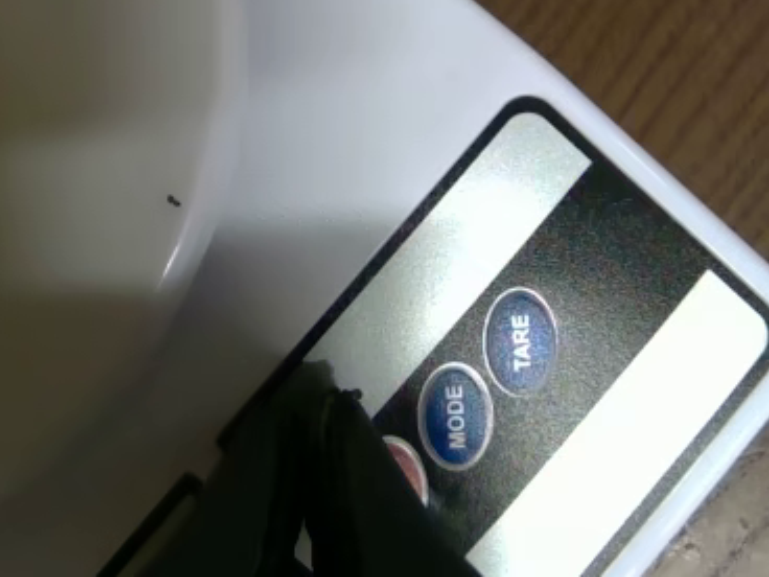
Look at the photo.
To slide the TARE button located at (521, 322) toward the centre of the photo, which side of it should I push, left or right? right
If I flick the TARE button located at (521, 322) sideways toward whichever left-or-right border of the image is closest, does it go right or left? right
